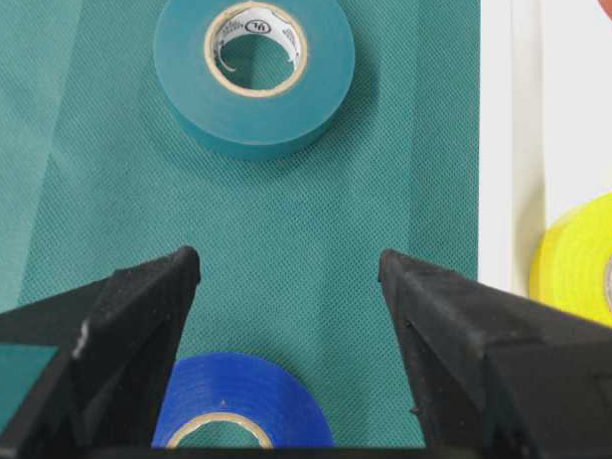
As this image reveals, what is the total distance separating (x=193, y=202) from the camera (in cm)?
23.6

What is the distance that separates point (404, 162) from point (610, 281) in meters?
0.089

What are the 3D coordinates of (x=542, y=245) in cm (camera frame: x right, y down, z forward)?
(8.7, 0.6, 23.6)

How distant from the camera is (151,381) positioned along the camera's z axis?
0.124m

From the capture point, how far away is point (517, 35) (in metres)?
0.264

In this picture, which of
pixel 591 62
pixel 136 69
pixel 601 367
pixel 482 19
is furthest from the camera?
pixel 591 62

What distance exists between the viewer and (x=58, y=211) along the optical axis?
22.9 cm

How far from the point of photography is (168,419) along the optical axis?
0.663 feet

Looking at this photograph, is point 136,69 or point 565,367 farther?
point 136,69

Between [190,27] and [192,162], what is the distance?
48mm

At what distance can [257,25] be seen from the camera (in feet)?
0.808

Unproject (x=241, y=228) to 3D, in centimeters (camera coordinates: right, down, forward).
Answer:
(-2.3, -0.1, 23.6)

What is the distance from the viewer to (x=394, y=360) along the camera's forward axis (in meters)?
0.232

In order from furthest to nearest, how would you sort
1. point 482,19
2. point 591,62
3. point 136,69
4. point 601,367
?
point 591,62, point 136,69, point 482,19, point 601,367

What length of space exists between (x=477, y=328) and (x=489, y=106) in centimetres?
13.1

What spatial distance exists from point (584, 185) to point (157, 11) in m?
0.180

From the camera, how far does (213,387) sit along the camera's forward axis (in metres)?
0.205

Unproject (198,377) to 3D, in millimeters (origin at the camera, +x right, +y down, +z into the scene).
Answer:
(-34, 47, 205)

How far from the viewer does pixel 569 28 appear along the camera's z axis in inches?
10.56

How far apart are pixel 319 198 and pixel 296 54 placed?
55mm

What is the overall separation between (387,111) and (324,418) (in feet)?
0.391

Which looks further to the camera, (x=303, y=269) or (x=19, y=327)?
(x=303, y=269)

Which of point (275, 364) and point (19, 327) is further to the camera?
point (275, 364)
